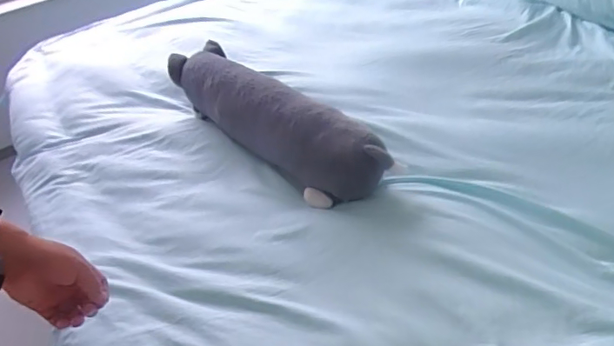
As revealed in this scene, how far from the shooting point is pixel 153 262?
83.9cm

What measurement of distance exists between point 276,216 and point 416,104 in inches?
16.60

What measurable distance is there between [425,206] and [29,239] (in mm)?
579

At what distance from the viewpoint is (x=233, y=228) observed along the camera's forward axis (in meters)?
0.858

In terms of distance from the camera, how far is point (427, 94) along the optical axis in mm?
1127

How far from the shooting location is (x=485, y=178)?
89.7cm

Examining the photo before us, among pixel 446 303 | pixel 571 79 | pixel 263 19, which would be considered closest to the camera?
pixel 446 303

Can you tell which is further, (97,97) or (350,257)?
(97,97)

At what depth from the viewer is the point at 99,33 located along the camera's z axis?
5.244 ft

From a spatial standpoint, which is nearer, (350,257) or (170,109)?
(350,257)

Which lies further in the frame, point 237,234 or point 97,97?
point 97,97

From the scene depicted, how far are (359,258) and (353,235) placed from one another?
0.048 metres

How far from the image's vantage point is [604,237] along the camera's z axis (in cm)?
76.3

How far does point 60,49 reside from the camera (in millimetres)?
1638

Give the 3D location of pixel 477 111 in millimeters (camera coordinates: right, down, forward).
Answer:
(345, -124, 1053)

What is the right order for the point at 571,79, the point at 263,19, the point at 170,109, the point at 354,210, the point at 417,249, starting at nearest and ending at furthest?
1. the point at 417,249
2. the point at 354,210
3. the point at 571,79
4. the point at 170,109
5. the point at 263,19

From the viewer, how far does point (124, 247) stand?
34.68 inches

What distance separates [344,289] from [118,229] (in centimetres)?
42.9

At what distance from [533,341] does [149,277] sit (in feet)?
1.829

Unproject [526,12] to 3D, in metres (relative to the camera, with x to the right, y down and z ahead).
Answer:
(0.560, -0.409, 1.323)

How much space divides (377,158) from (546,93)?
0.441m

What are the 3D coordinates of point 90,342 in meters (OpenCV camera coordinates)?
(-0.302, 0.237, 0.725)

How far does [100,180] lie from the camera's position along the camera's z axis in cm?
103.5
